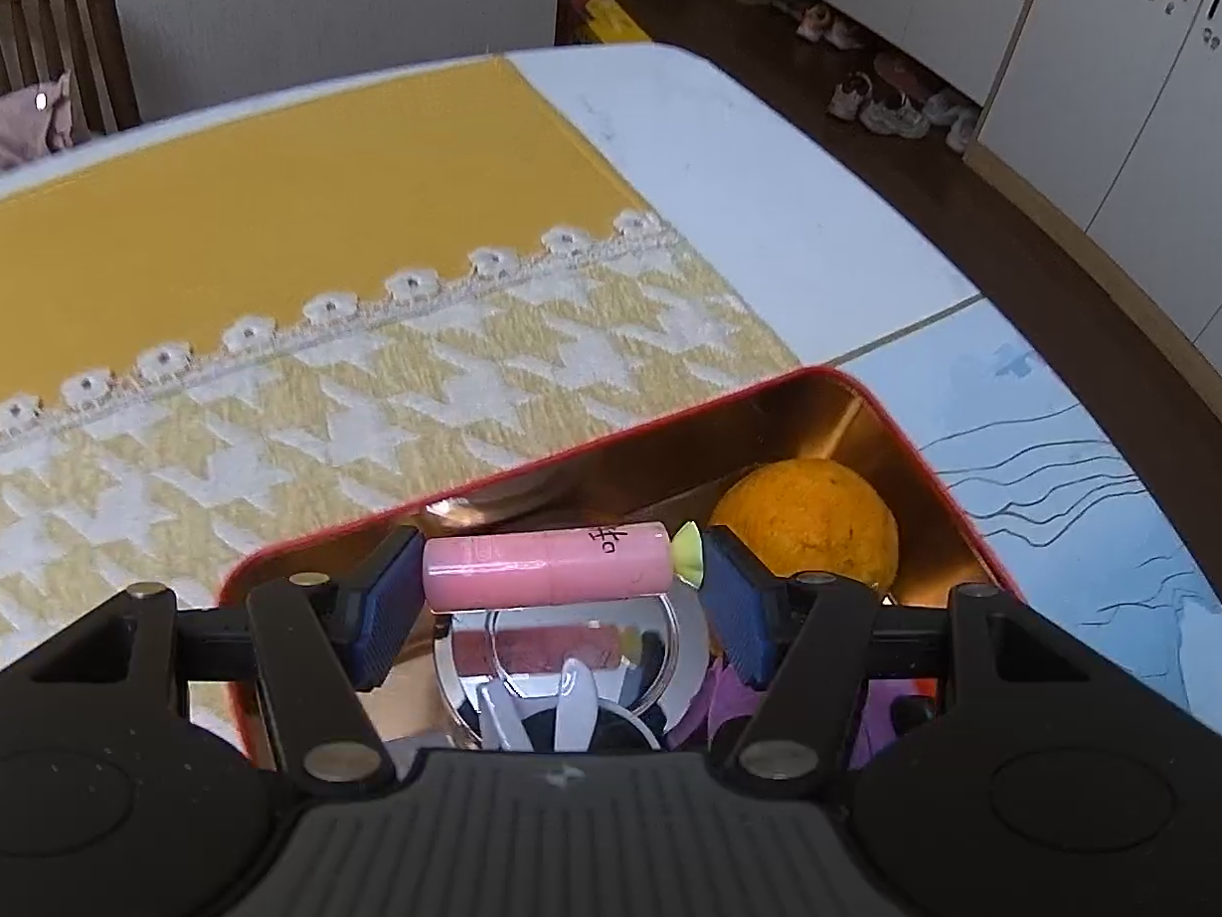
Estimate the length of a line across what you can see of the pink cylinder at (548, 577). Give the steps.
True size: about 1.5 cm
Edges: (545, 531), (550, 604)
Size in pixels = sqrt((550 - 545)^2 + (604 - 531)^2) = 73 px
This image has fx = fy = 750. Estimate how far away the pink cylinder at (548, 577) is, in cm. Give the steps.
Distance from the camera = focal length * true size / size in pixels = 750 * 1.5 / 73 = 15.4 cm
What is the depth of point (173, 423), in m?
0.248
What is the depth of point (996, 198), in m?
1.718
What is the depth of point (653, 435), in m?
0.194
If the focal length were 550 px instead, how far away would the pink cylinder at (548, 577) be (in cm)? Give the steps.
Distance from the camera = focal length * true size / size in pixels = 550 * 1.5 / 73 = 11.3 cm
